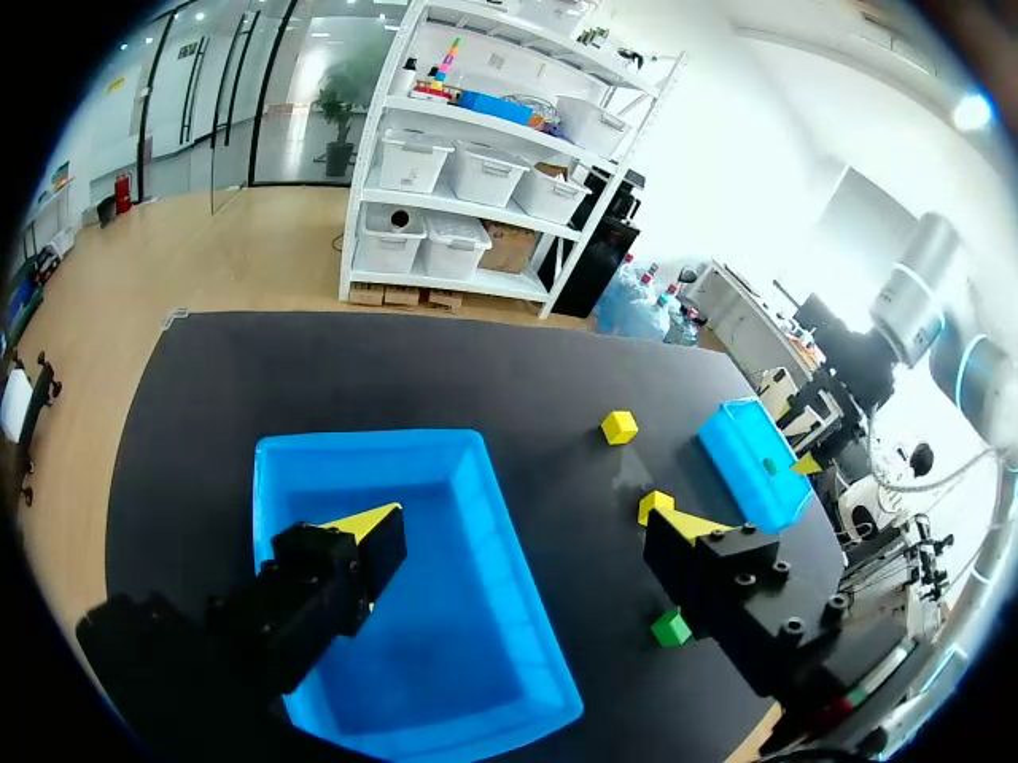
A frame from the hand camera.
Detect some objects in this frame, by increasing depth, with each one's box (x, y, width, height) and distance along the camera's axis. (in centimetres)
green cube: [651, 609, 41, 38], 23.4 cm
yellow cube: [638, 491, 36, 35], 33.3 cm
yellow cube: [601, 410, 37, 35], 39.2 cm
large blue plastic tray: [698, 397, 115, 136], 40.2 cm
white metal shelf: [385, 95, 231, 78], 91.0 cm
clear plastic storage box: [379, 129, 76, 65], 103.9 cm
clear plastic storage box: [557, 95, 74, 62], 110.1 cm
clear plastic storage box: [452, 141, 78, 66], 118.9 cm
white metal shelf: [363, 167, 218, 75], 119.3 cm
clear plastic storage box: [355, 205, 71, 68], 128.7 cm
clear plastic storage box: [514, 168, 78, 56], 135.8 cm
cardboard box: [348, 283, 37, 24], 140.4 cm
clear plastic storage box: [422, 213, 70, 67], 141.2 cm
cardboard box: [383, 286, 37, 21], 150.1 cm
cardboard box: [426, 289, 37, 24], 162.5 cm
cardboard box: [479, 219, 57, 54], 165.3 cm
white metal shelf: [352, 259, 197, 45], 177.3 cm

